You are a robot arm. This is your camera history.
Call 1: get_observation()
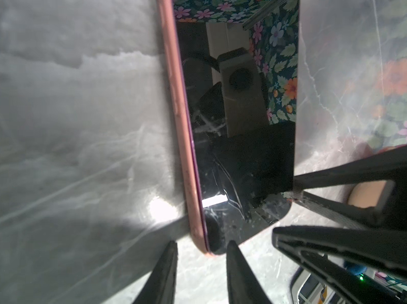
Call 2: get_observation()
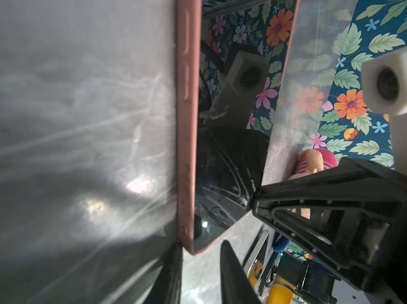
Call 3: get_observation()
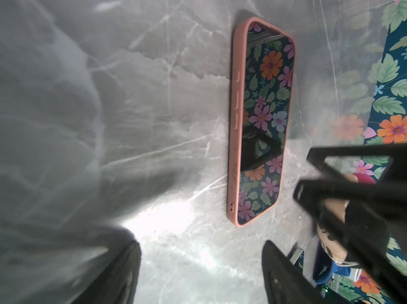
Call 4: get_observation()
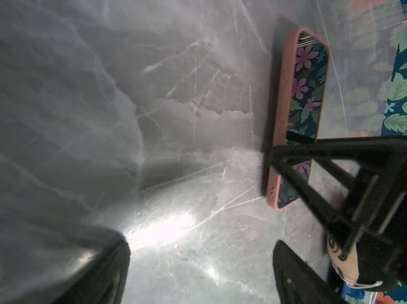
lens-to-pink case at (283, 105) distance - 15.5 centimeters
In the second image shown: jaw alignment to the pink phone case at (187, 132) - left 0.6 centimeters, then up 6.4 centimeters
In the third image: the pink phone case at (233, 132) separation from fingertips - 7.9 centimeters
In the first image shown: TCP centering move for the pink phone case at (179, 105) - left 1.0 centimeters, then up 7.1 centimeters
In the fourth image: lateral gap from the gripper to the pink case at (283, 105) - right 7.6 centimeters
